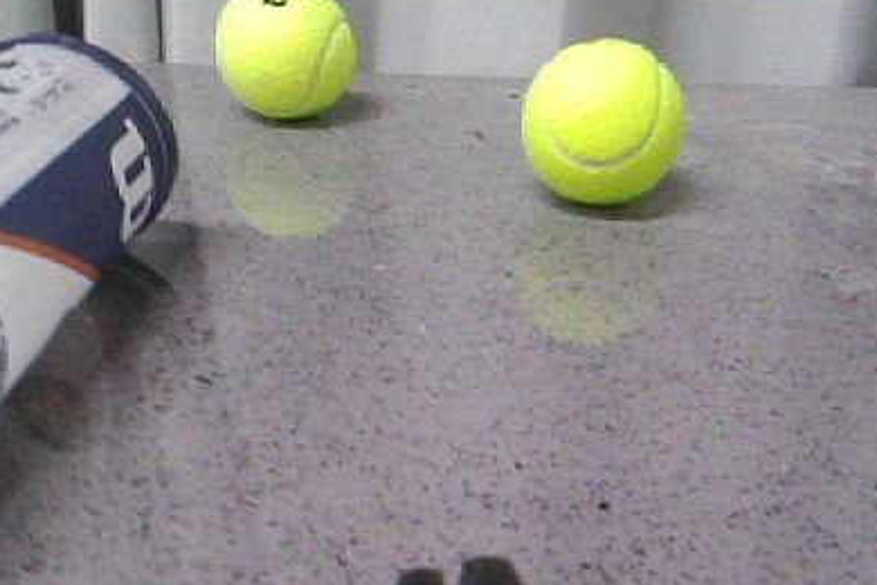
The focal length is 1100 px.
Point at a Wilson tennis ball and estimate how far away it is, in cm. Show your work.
Pixel: (603, 122)
Endpoints: (604, 39), (604, 203)
Size in the image = 203 − 39 = 164 px
Actual size ≈ 6.4 cm
Depth = focal length × actual size ÷ size in the image = 1100 × 6.4 ÷ 164 = 42.9 cm
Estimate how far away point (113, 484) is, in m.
0.279
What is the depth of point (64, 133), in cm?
32.9
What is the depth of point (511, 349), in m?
0.349
